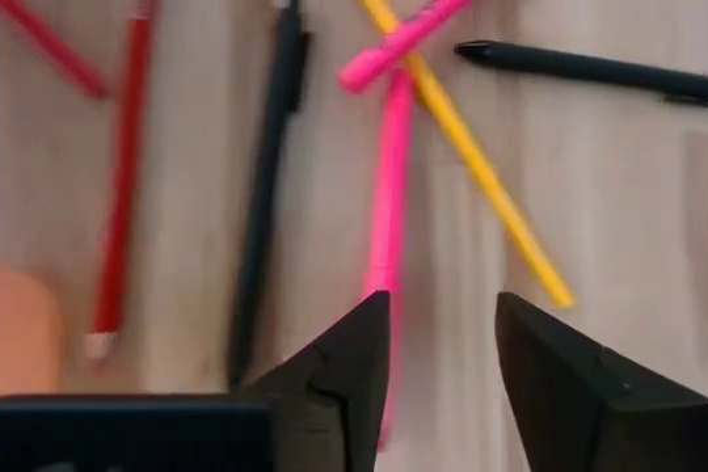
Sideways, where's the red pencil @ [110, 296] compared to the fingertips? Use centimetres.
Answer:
left 11
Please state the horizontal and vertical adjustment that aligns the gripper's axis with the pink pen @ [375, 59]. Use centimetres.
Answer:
left 2 and up 6
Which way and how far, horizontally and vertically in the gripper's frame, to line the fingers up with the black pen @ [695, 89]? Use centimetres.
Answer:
right 12 and up 5
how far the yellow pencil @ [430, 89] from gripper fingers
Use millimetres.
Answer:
95
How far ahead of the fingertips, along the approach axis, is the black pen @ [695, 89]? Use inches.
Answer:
4
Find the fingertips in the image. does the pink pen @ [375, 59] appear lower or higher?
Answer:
higher
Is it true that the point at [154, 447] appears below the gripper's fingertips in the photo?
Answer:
yes
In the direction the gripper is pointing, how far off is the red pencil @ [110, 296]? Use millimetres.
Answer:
26
